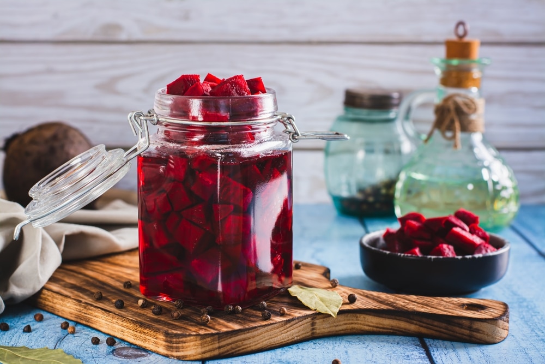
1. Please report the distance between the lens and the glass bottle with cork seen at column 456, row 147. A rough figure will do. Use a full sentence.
The glass bottle with cork seen at column 456, row 147 lies at roughly 81 cm from the camera.
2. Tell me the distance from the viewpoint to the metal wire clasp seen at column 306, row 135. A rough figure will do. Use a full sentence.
The depth of the metal wire clasp seen at column 306, row 135 is 64 cm.
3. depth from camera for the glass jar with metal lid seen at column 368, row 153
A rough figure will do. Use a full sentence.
As far as I can tell, the glass jar with metal lid seen at column 368, row 153 is 90 cm from the camera.
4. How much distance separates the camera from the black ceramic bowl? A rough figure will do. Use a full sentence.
The estimated depth of the black ceramic bowl from the camera is 65 cm.
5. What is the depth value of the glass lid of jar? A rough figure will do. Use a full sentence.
Looking through the camera, the glass lid of jar is about 63 cm away.
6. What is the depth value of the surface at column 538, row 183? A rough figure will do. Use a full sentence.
Looking through the camera, the surface at column 538, row 183 is about 101 cm away.
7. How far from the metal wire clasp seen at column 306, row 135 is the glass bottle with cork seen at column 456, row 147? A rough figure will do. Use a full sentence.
The distance of the glass bottle with cork seen at column 456, row 147 from the metal wire clasp seen at column 306, row 135 is about 22 cm.
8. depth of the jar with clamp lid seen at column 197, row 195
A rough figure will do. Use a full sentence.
The distance between the camera and the jar with clamp lid seen at column 197, row 195 comes out to 59 cm.
